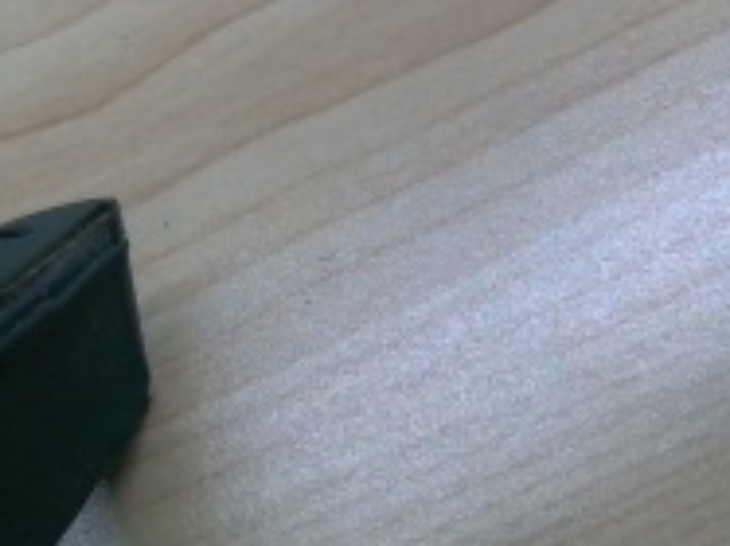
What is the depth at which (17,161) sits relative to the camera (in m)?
0.117

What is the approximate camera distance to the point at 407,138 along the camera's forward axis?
11.1cm

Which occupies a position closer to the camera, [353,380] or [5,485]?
[5,485]

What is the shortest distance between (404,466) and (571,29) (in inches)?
2.48

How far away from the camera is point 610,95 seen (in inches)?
4.30

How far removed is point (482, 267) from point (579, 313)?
13 mm

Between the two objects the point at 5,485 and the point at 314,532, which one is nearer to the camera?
the point at 5,485

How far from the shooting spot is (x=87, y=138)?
0.117 metres

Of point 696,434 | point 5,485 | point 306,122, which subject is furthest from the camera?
point 306,122

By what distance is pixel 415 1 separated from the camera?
0.118 meters

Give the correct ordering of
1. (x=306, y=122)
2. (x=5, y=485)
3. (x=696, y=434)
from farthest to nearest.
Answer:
1. (x=306, y=122)
2. (x=696, y=434)
3. (x=5, y=485)

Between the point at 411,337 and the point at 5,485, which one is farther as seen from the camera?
the point at 411,337

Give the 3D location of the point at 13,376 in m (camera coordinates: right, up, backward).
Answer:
(-0.028, -0.008, -0.073)

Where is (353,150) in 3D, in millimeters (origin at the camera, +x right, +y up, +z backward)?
(-1, 16, -111)

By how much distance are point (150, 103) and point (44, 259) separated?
1.75 inches

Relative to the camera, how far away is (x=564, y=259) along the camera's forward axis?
4.03 inches

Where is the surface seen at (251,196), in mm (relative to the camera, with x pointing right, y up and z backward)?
(-14, 10, -111)

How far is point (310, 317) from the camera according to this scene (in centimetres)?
10.4

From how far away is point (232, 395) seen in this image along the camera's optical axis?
10.2 cm

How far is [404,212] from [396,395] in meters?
0.023

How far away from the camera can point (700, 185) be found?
0.339 ft

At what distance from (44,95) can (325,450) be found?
0.062 metres

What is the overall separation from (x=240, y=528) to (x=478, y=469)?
0.088 ft
